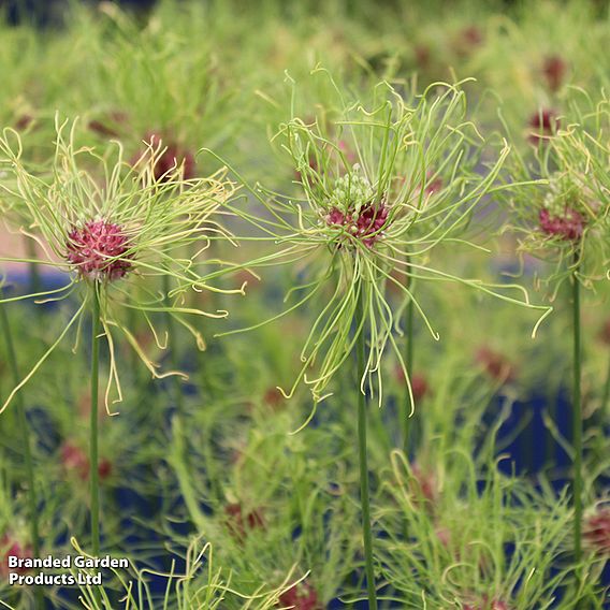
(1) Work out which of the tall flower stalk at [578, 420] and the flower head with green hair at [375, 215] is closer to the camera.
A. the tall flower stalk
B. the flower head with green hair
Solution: B
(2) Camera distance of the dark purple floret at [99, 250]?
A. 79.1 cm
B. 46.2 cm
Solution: B
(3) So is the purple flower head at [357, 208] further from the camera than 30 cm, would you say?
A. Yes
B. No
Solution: A
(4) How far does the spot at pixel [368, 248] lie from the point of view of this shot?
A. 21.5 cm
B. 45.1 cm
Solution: B
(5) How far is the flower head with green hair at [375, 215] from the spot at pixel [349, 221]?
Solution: 0.8 cm
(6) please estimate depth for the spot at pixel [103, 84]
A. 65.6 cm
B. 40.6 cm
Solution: A
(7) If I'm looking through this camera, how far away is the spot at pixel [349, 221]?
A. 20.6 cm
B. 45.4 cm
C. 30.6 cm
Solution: B
